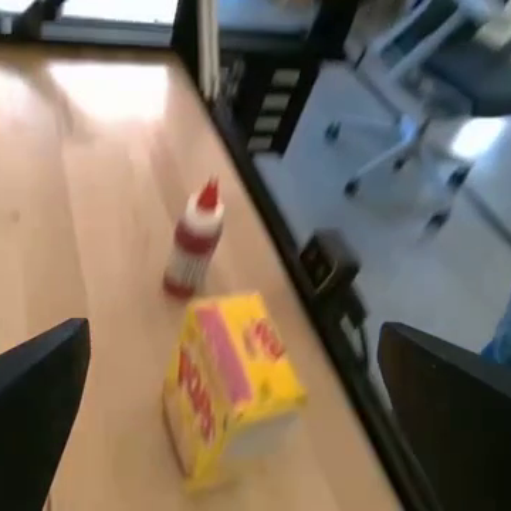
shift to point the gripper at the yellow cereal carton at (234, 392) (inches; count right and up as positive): 0.4, -3.0
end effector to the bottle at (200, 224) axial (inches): 8.8
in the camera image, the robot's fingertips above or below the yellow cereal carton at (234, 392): above
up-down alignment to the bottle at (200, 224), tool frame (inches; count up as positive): -1.3
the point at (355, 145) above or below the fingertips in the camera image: above
